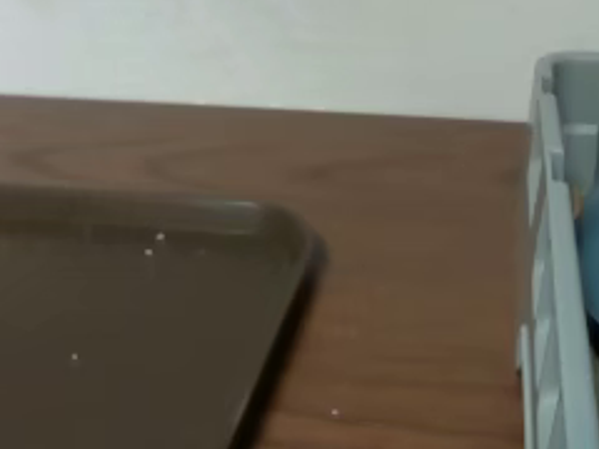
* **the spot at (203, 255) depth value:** 0.461 meters
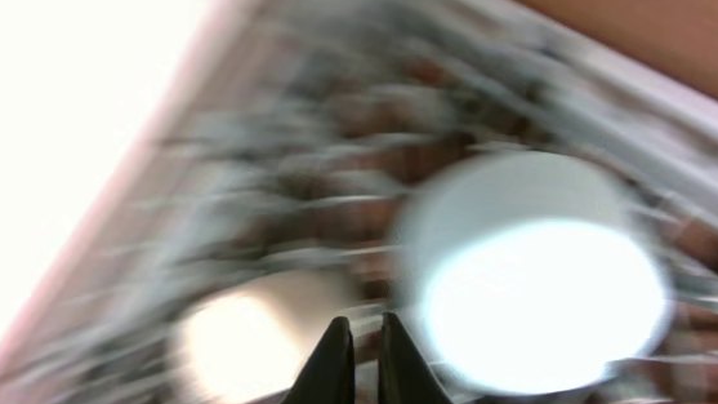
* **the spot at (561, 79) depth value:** 0.210 meters
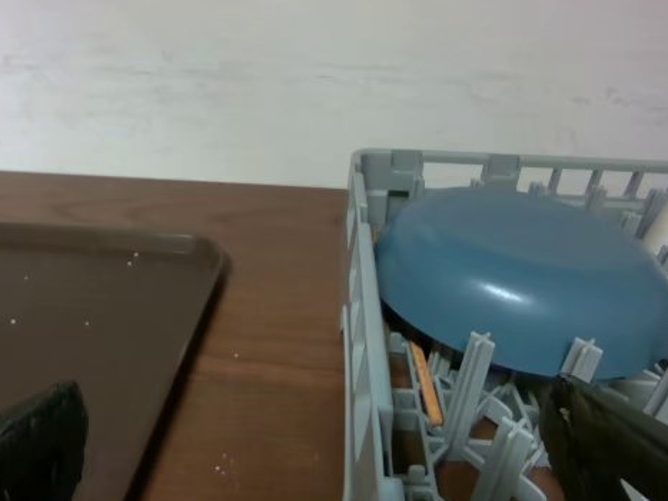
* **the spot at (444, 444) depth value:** 0.267 meters
